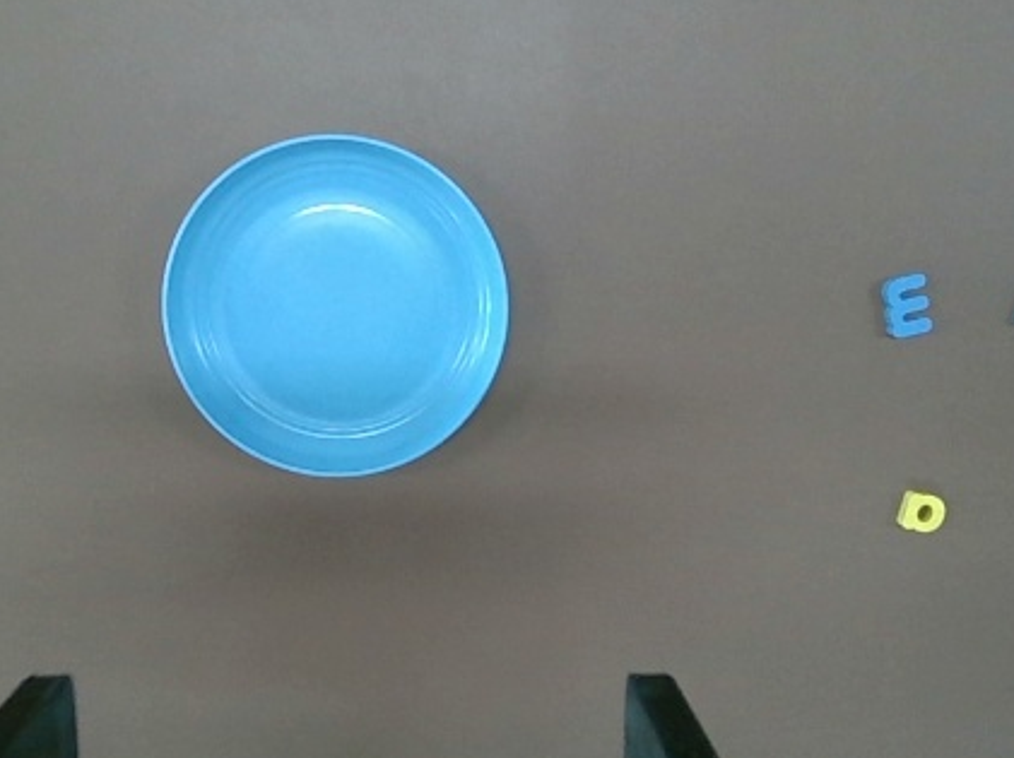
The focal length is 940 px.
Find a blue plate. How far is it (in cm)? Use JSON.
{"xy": [333, 277], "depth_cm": 54.9}
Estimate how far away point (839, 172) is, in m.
0.55
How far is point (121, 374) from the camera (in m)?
0.56
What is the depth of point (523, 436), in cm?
57.1
